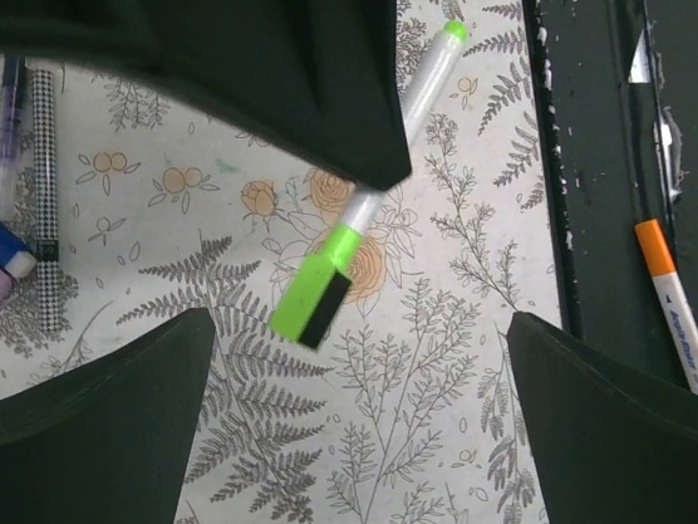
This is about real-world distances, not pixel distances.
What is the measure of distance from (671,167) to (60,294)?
0.332 meters

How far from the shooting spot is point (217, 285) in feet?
0.922

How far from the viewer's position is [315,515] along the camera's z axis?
28.5cm

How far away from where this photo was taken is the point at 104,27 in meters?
0.083

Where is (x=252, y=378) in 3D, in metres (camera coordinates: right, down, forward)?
(-0.049, 0.060, 0.283)

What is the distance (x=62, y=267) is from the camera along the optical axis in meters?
0.276

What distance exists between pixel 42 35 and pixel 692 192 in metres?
0.321

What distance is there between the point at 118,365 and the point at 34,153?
215 mm

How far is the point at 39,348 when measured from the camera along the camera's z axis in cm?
27.6

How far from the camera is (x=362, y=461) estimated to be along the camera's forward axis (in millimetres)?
287

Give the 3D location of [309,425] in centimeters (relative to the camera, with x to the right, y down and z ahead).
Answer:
(-2.0, 8.5, 28.5)

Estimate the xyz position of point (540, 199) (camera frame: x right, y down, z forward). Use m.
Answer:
(0.105, -0.034, 0.291)

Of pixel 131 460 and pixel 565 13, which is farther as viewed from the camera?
pixel 565 13

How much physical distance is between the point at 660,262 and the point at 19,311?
0.335 m

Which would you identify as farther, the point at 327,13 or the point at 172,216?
the point at 172,216

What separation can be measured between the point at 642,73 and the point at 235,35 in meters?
0.272

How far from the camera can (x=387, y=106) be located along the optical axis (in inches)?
5.47

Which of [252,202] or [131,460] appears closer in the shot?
[131,460]

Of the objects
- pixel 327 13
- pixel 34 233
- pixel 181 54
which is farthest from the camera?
pixel 34 233

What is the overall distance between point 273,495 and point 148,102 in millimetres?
213

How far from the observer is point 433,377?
0.289 metres

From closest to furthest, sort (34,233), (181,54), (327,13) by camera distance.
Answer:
1. (181,54)
2. (327,13)
3. (34,233)

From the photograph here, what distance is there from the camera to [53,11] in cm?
8.0
